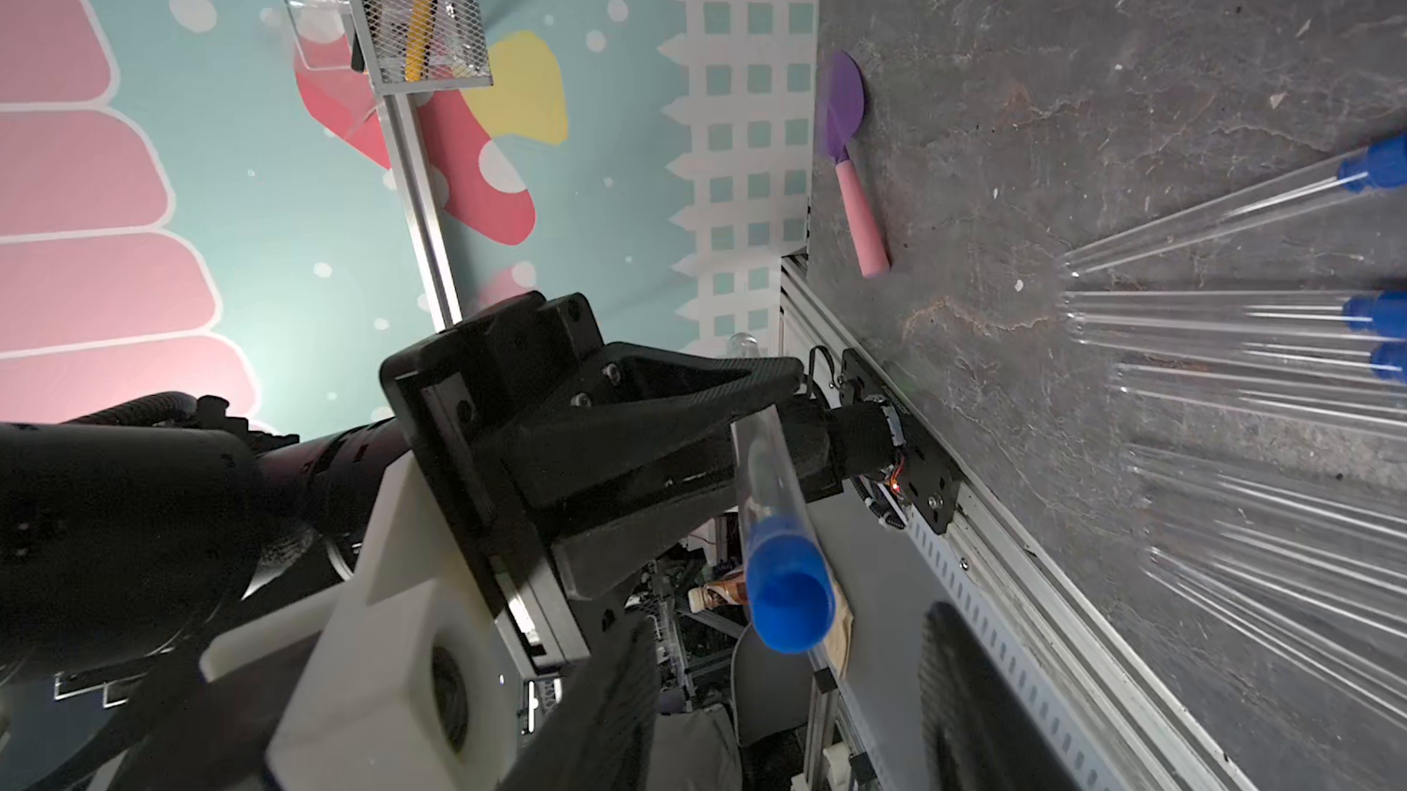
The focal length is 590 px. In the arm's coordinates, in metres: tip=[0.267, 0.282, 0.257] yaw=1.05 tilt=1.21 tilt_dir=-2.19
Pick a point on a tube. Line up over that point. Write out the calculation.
Tube: at (1396, 162)
Going straight down, the gripper lands at: (805, 654)
Offset right in the image ≈ -0.049 m, after correcting for the viewing angle (in raw pixels, the point is right of the landing spot)
Offset up in the image ≈ 0.059 m
Image right, in the arm's axes = (cos(yaw), sin(yaw)) = (cos(1.05), sin(1.05)) = (0.498, 0.867)
Image up, in the arm's axes = (-sin(yaw), cos(yaw)) = (-0.867, 0.498)
Move = offset right × image right + offset up × image up = -0.049 × (0.498, 0.867) + 0.059 × (-0.867, 0.498) = (-0.076, -0.013) m
Target = tip + move = (0.267, 0.282) + (-0.076, -0.013) = (0.191, 0.269) m
Length of the move = √((-0.076)² + (-0.013)²) = 0.077 m
Lined up before the move (within 0.02 m)? 0.077 ≥ 0.02, so no
